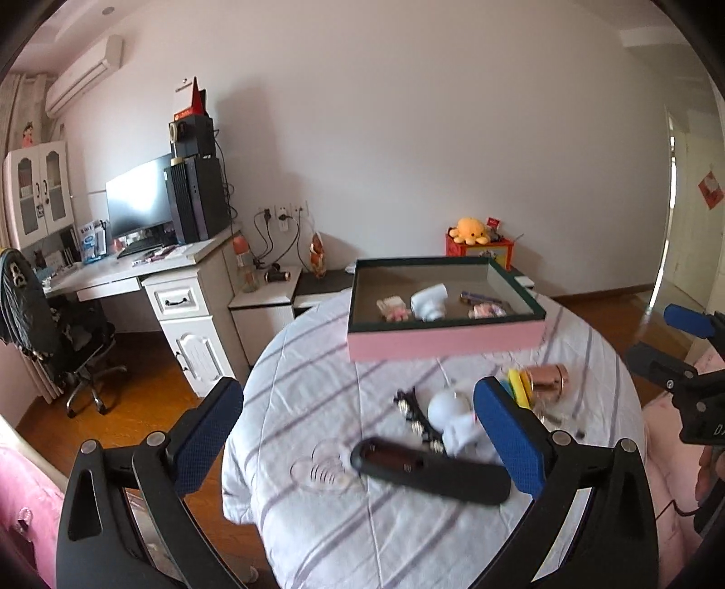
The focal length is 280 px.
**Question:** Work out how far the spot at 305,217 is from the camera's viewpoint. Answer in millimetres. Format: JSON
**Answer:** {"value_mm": 1386}

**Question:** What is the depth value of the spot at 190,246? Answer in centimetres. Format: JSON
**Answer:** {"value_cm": 100.4}

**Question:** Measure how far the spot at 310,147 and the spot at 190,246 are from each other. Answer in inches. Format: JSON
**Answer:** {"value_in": 29.0}

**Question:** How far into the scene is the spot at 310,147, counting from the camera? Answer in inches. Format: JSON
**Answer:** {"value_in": 48.2}

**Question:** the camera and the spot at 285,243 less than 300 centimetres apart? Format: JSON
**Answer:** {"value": true}

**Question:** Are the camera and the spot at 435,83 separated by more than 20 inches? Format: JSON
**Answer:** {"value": true}

